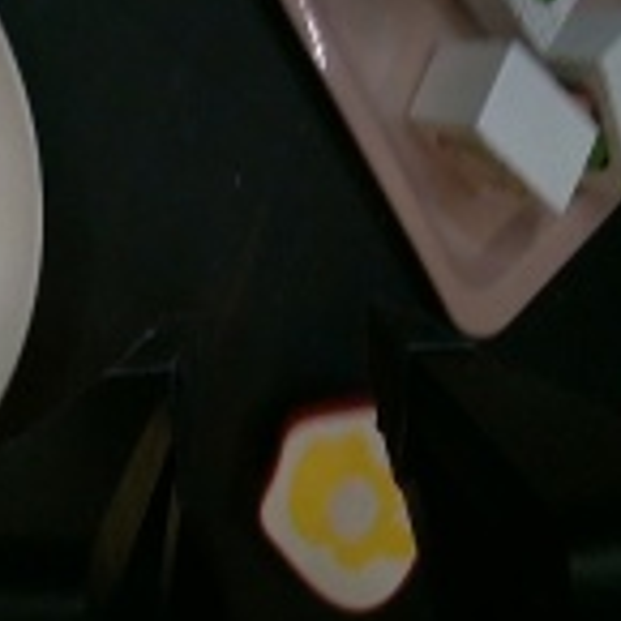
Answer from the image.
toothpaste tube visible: No.
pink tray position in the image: (409, 122)
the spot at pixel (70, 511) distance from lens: 76 mm.
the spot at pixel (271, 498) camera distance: 206 mm.
